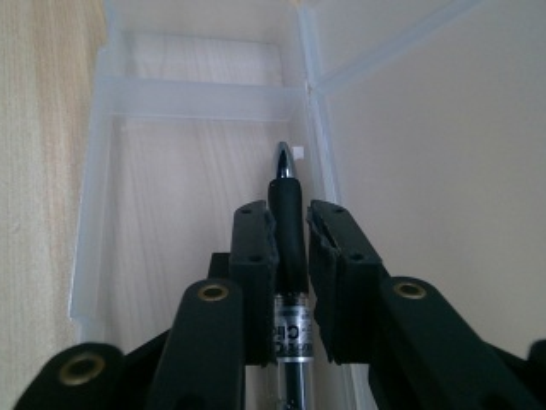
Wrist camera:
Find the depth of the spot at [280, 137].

Roughly 5.7in

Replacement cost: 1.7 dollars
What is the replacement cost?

1.7 dollars

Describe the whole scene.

Two black gripper fingers are positioned on either side of a black and silver pen. The pen is in or over an open, translucent plastic box with a divider. The box rests on a light wood-grain surface.

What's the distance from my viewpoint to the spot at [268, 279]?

Roughly 2.9in

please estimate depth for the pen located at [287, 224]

Roughly 3.8in

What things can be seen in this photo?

A pen, a clear plastic box, black gripper fingers and a wooden surface.

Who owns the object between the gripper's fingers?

The photo can't tell.

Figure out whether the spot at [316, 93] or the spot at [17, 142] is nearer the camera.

The spot at [17, 142]

